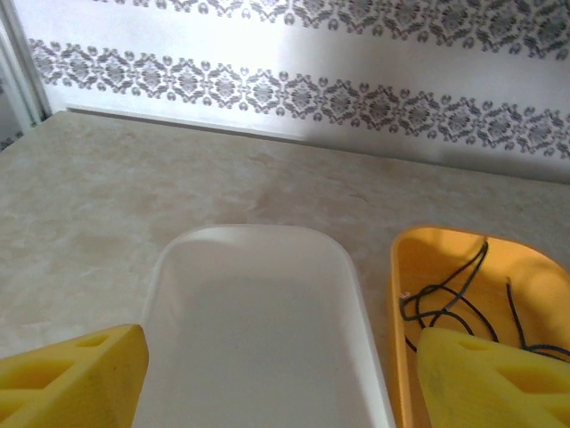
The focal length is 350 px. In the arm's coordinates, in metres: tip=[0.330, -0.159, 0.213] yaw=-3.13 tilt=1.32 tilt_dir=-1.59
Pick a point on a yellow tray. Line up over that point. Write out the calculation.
Yellow tray: at (426, 253)
Going straight down, the gripper lands: below the image
Error right in the image ≈ 0.166 m
Error up in the image ≈ 0.196 m
Image right, in the arm's axes = (cos(yaw), sin(yaw)) = (cos(-3.13), sin(-3.13)) = (-1.000, -0.012)
Image up, in the arm's axes = (-sin(yaw), cos(yaw)) = (0.012, -1.000)
Move = error right · image right + error up · image up = 0.166 · (-1.000, -0.012) + 0.196 · (0.012, -1.000) = (-0.164, -0.198) m
New position = tip + move = (0.330, -0.159) + (-0.164, -0.198) = (0.166, -0.357) m
Length of the move = √((-0.164)² + (-0.198)²) = 0.257 m
Already lined up (within 0.02 m)? 0.257 ≥ 0.02, so no
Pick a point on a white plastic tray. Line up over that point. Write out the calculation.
White plastic tray: at (256, 325)
Going straight down, the gripper lands: below the image
Error right in the image ≈ 0.001 m
Error up in the image ≈ 0.127 m
Image right, in the arm's axes = (cos(yaw), sin(yaw)) = (cos(-3.13), sin(-3.13)) = (-1.000, -0.012)
Image up, in the arm's axes = (-sin(yaw), cos(yaw)) = (0.012, -1.000)
Move = error right · image right + error up · image up = 0.001 · (-1.000, -0.012) + 0.127 · (0.012, -1.000) = (0.001, -0.127) m
New position = tip + move = (0.330, -0.159) + (0.001, -0.127) = (0.331, -0.286) m
Length of the move = √(0.001² + (-0.127)²) = 0.127 m
Already lined up (within 0.02 m)? 0.127 ≥ 0.02, so no
